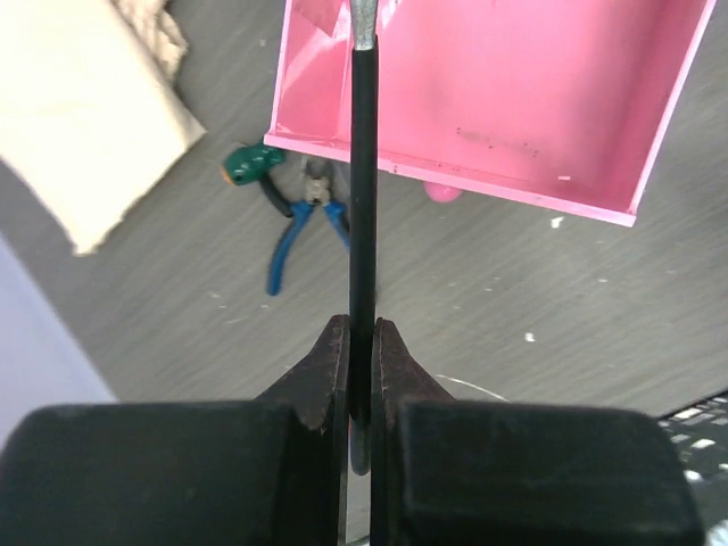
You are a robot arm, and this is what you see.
Q1. Which one is closer to the lens, point x=496, y=478 or point x=30, y=123, in this image?
A1. point x=496, y=478

Q2. Which one is closer to the lens, point x=476, y=453 or point x=107, y=73, in this image?
A2. point x=476, y=453

Q3. Which one is closer to the lens, point x=648, y=443 or point x=231, y=156, in this image?
A3. point x=648, y=443

Q4. In this picture, how far from the camera is point x=538, y=291?
A4. approximately 39.7 centimetres

Q5. Measure point x=476, y=453 to point x=538, y=291, straight line.
A5. approximately 39.3 centimetres

